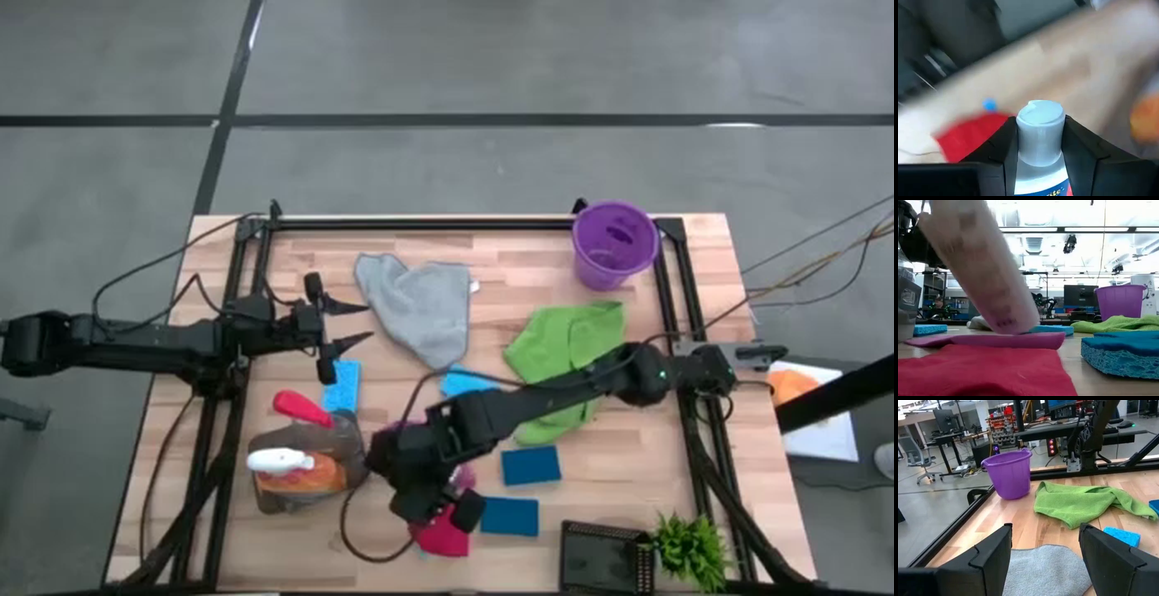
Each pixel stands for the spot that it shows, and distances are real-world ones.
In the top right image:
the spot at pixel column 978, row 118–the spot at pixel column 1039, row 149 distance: 6.2 in.
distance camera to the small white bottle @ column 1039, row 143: 3.6 in.
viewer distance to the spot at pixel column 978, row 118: 9.1 in.
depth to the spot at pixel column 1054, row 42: 10.8 in.
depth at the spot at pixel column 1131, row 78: 10.6 in.
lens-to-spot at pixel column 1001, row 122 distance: 9.2 in.
